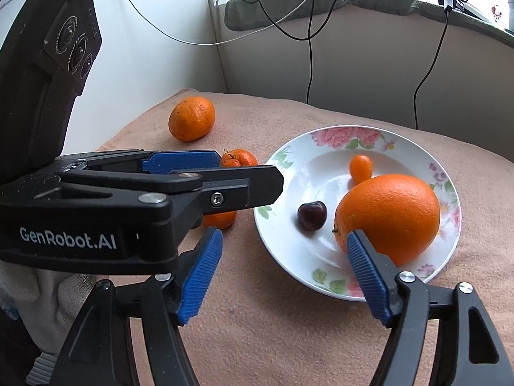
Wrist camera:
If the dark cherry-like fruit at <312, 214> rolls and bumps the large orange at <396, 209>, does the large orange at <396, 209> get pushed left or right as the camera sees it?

right

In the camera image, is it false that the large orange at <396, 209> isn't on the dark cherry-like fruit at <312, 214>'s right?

yes

